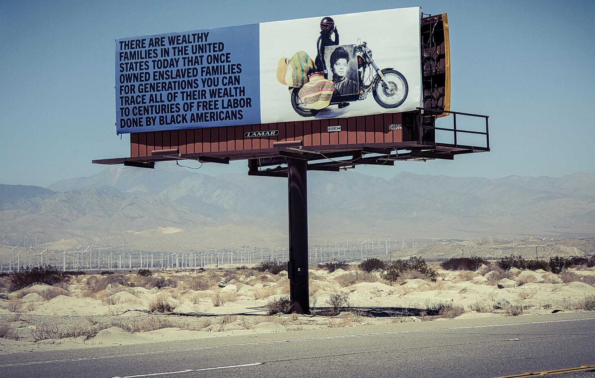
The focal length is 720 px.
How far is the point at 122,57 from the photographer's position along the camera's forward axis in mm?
24859

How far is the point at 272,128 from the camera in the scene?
23.0 meters

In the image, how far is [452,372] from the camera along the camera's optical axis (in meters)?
11.2

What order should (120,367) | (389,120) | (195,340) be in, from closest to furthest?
(120,367) → (195,340) → (389,120)

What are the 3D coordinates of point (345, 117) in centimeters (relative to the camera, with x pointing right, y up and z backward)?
(148, 222, -2238)

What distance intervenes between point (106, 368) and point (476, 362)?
636cm

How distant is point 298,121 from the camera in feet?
75.0

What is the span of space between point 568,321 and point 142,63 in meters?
15.7

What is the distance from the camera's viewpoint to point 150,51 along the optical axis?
2459 centimetres

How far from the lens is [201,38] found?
23953 millimetres

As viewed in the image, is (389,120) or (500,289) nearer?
(389,120)

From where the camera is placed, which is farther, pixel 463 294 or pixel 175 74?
pixel 463 294

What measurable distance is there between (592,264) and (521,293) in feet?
98.3

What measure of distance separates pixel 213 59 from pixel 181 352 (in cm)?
1185

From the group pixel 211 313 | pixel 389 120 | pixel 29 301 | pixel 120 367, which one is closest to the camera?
pixel 120 367

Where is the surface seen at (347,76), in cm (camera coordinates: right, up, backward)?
(155, 349, -2253)

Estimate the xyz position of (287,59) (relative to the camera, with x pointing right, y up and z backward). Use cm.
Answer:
(-31, 409, -2298)

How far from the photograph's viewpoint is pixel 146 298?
107 feet

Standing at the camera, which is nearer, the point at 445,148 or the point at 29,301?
the point at 445,148

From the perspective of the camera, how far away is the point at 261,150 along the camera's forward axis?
73.9ft

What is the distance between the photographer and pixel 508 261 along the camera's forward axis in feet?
186

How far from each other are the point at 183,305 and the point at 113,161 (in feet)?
28.1

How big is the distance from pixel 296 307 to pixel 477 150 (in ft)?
25.1
